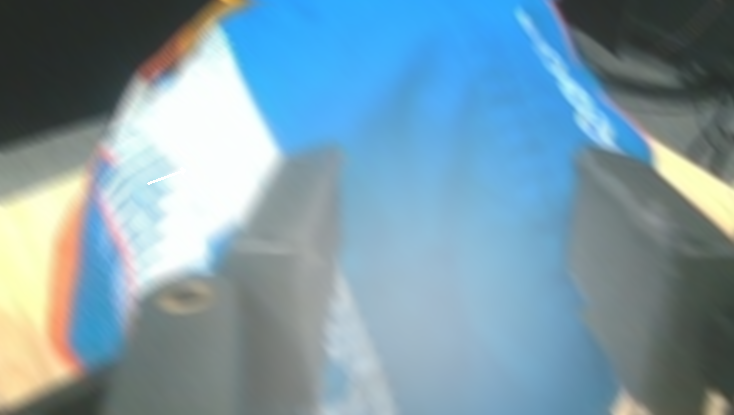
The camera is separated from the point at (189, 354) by 6 centimetres.
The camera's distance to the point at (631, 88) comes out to 155 centimetres.
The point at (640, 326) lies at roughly 8 centimetres from the camera.
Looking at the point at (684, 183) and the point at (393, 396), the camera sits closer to the point at (393, 396).
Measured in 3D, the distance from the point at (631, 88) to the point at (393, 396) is 162 centimetres.
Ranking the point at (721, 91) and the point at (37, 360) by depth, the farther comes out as the point at (721, 91).
